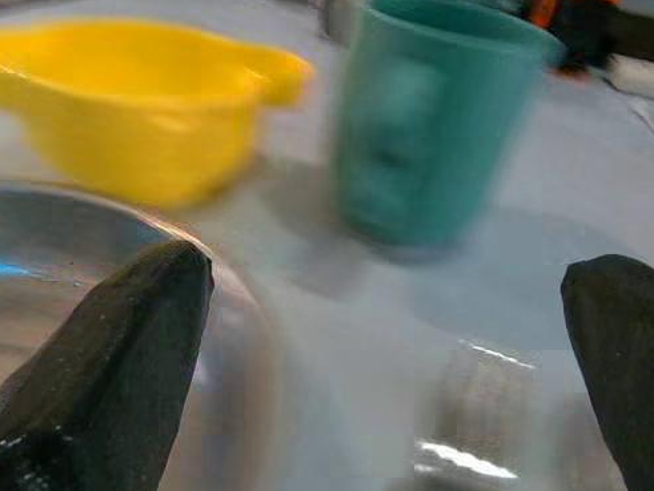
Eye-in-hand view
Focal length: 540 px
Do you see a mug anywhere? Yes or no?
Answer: yes
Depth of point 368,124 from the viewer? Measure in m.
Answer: about 0.199 m
